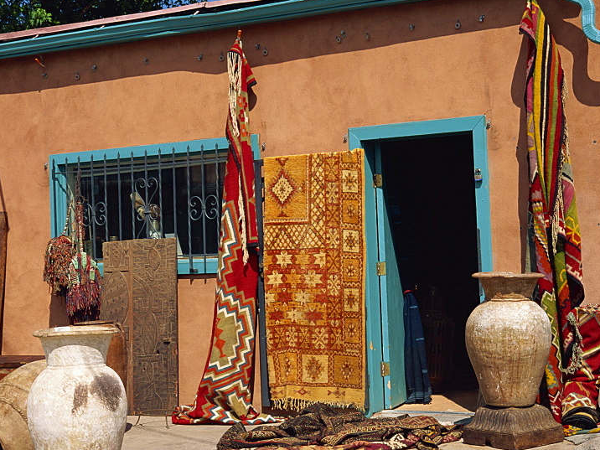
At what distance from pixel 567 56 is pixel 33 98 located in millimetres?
5156

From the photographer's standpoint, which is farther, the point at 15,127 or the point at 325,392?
the point at 15,127

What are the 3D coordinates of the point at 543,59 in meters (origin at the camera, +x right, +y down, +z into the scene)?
(1.72, -1.17, 6.31)

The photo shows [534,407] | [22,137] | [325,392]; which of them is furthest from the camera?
[22,137]

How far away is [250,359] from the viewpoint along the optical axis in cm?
754

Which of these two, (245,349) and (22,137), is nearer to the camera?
(245,349)

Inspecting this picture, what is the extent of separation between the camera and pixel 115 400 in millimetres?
4904

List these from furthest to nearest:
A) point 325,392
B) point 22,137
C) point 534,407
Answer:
point 22,137 → point 325,392 → point 534,407

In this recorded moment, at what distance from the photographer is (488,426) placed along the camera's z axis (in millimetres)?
5953

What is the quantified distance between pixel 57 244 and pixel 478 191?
4.01 meters

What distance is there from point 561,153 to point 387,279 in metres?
1.77

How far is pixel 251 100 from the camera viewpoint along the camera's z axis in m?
7.74

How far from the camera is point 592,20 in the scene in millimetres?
6239

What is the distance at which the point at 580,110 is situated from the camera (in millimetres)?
6446

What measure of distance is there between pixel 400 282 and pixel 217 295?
156cm

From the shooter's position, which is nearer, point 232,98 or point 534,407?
point 534,407

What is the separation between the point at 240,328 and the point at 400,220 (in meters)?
1.62

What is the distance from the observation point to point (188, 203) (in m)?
8.04

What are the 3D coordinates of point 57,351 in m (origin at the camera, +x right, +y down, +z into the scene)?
(-1.31, 0.68, 4.91)

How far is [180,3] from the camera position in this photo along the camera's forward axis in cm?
1933

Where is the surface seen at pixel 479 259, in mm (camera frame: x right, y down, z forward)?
(1358, 259, 6762)

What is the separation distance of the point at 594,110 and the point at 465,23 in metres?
1.18

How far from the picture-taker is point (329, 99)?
736 centimetres
